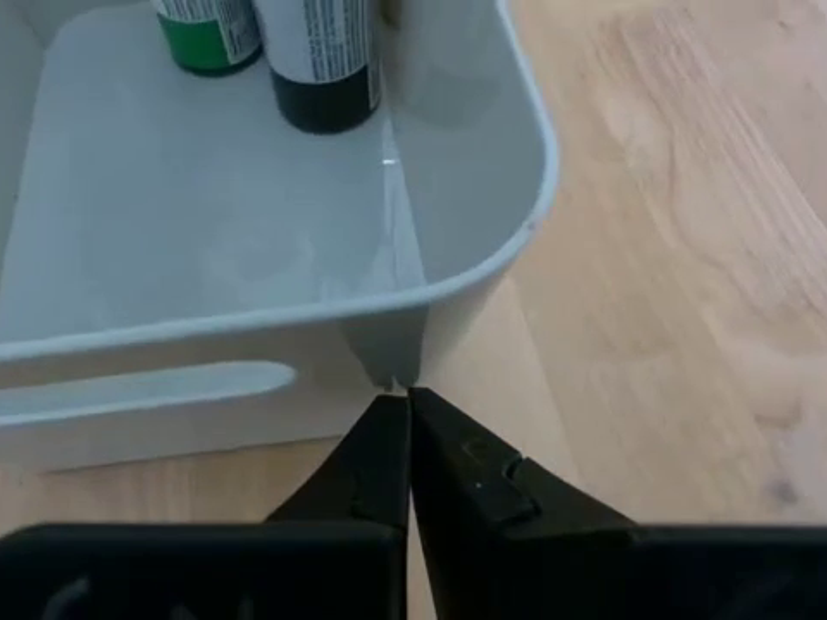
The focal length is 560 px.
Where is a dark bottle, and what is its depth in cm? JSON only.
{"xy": [317, 31], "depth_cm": 15.3}
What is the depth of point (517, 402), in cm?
14.4
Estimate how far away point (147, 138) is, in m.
0.190
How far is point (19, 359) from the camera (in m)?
0.079
